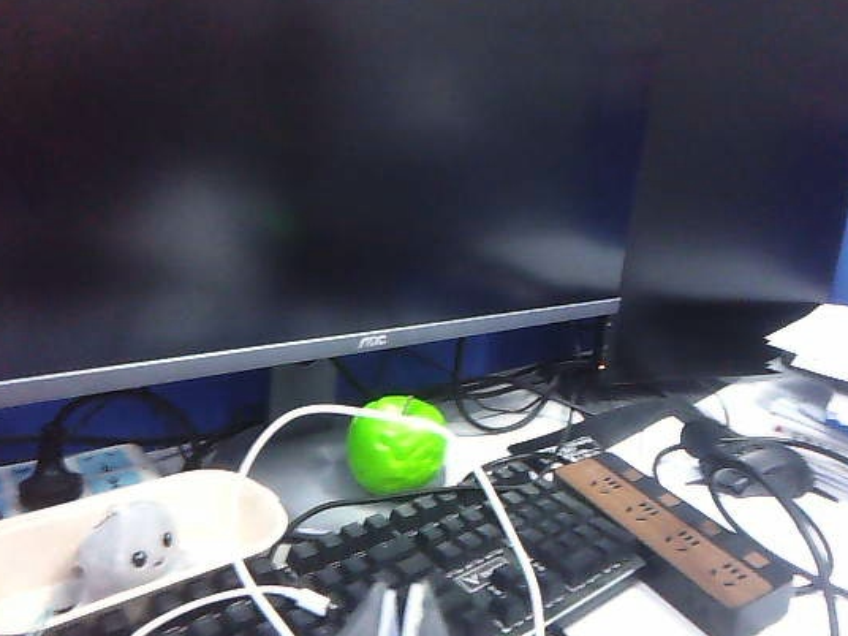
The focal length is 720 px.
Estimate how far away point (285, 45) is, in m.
0.453
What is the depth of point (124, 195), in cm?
41.8
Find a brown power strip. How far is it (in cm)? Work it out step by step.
Pixel: (706, 568)
Opposite edges: (578, 462), (772, 622)
Size in the image = √((772 - 578)² + (622 - 462)²) = 251 px
Physical size ≈ 19.2 cm
Depth = focal length × physical size / size in the image = 720 × 19.2 / 251 = 55.1 cm
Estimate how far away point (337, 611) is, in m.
0.417
